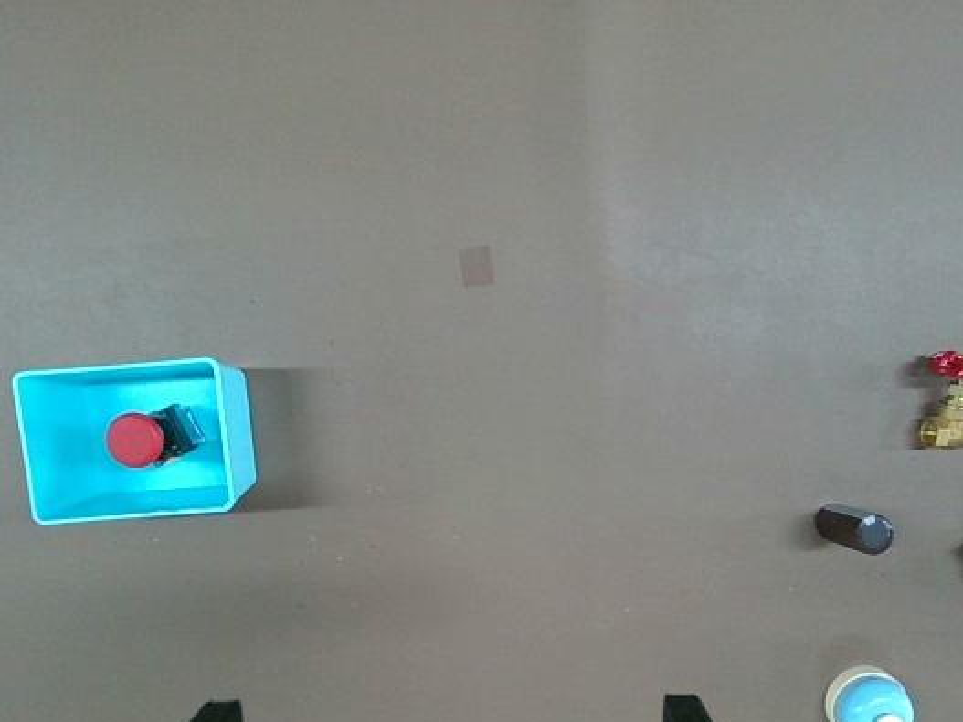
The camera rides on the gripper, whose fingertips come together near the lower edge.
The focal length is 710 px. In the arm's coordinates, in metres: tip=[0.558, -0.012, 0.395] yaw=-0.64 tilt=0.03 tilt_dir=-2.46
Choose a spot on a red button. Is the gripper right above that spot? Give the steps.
Red button: at (134, 434)
Spot straight below the gripper: (494, 466)
Offset right in the picture ≈ -0.244 m
Offset up in the picture ≈ 0.038 m
Picture right, in the arm's axes = (cos(yaw), sin(yaw)) = (cos(-0.64), sin(-0.64)) = (0.802, -0.597)
Picture up, in the arm's axes = (-sin(yaw), cos(yaw)) = (0.597, 0.802)
Move = offset right × picture right + offset up × picture up = -0.244 × (0.802, -0.597) + 0.038 × (0.597, 0.802) = (-0.173, 0.176) m
Target = tip + move = (0.558, -0.012) + (-0.173, 0.176) = (0.385, 0.164) m
Length of the move = √((-0.173)² + 0.176²) = 0.247 m
Lined up (within 0.02 m)? 0.247 ≥ 0.02, so no
